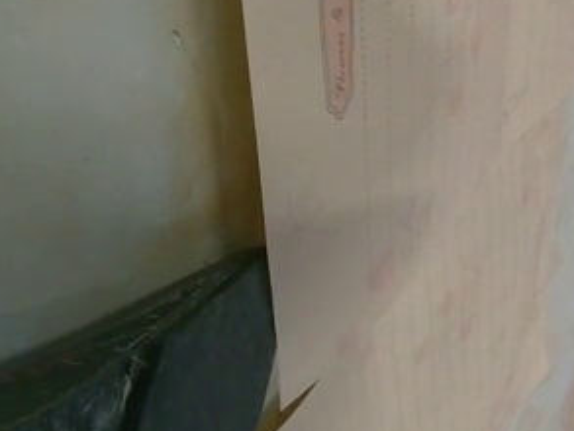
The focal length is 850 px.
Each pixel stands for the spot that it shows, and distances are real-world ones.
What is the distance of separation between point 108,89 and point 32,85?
0.011 meters

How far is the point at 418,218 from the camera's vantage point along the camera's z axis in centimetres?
20.1

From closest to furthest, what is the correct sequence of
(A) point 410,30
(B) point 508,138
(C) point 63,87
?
(C) point 63,87 → (A) point 410,30 → (B) point 508,138

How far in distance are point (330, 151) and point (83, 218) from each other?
0.051 meters

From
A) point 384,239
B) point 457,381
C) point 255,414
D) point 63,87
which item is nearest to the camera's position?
point 63,87

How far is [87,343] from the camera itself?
110mm

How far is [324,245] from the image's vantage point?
16.8 centimetres

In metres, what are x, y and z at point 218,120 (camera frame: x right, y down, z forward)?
(-0.010, -0.015, 0.137)

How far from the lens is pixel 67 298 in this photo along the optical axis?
12.6 cm

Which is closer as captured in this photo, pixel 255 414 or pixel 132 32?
pixel 132 32

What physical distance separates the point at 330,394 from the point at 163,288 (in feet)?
0.252

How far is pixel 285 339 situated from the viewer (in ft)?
0.541

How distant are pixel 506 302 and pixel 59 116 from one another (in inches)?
7.61

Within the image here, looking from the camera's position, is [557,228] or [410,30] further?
[557,228]

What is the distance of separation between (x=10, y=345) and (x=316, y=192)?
60 mm

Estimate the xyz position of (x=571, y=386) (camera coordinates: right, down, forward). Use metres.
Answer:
(0.138, 0.085, 0.403)

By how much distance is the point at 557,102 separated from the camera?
25.6 centimetres

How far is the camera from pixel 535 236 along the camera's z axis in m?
0.279

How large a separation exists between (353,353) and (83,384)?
0.362ft

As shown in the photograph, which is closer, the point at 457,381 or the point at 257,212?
the point at 257,212

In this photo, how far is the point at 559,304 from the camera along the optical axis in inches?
13.20

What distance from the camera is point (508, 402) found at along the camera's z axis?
0.315 m

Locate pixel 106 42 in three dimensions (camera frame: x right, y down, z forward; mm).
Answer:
(-22, -22, 115)
